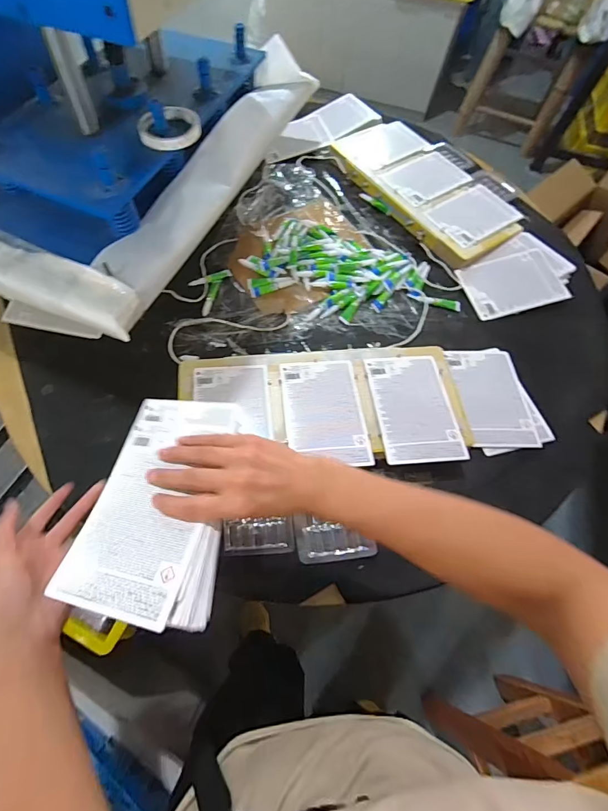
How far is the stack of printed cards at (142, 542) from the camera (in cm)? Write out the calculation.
Endpoints: (177, 399), (124, 623)
True size ≈ 21.0 cm
Apparent size = √((177 − 124)² + (623 − 399)²) = 230 px
Focal length ≈ 400 px
Depth = focal length × true size ÷ apparent size = 400 × 21.0 ÷ 230 = 36.5 cm
